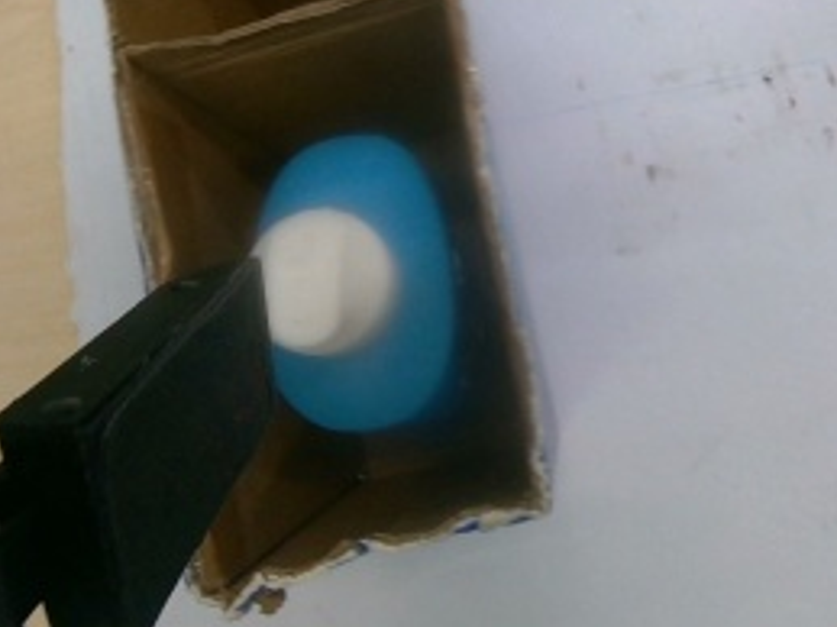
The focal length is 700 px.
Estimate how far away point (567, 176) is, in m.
0.354
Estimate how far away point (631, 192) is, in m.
0.351
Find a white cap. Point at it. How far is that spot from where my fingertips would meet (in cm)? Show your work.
Where the fingertips would meet: pixel (564, 289), depth ≈ 11.4 cm
White cap: pixel (331, 276), depth ≈ 14.8 cm
Ahead = object depth − fingertip depth = 14.8 − 11.4 = 3.4 cm
Right of the fingertips ≈ -4.6 cm
Down from the fingertips ≈ 0.0 cm
Straight-line distance = √(ahead² + right² + down²) = √(3.4² + (-4.6)² + 0.0²) = 5.7 cm
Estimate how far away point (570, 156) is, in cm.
35.6
